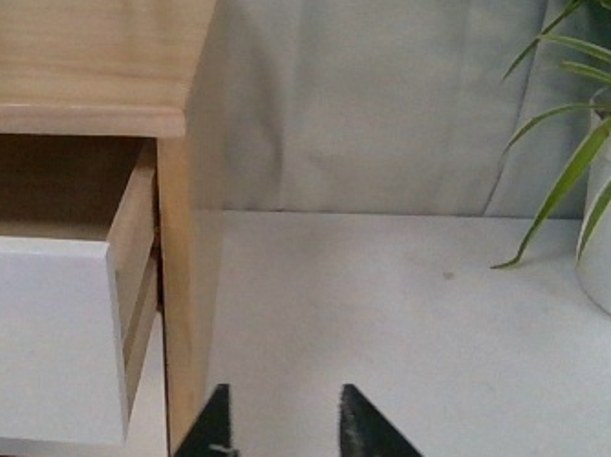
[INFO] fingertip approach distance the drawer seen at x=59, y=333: 10.3 cm
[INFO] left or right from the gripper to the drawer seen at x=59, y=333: left
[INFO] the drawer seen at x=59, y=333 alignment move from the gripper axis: left by 5.4 cm, down by 6.8 cm
